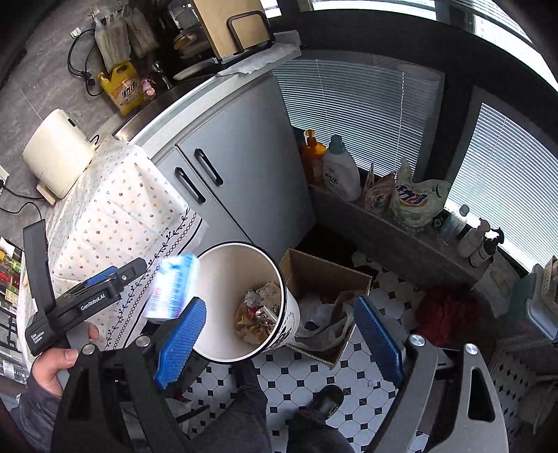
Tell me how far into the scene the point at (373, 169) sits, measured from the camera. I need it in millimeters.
Close to 699 mm.
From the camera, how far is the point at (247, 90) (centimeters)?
Maybe 42.7 cm.
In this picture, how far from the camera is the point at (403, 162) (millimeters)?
Approximately 517 mm.
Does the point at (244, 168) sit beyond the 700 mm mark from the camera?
No.
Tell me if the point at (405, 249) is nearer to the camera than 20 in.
No.
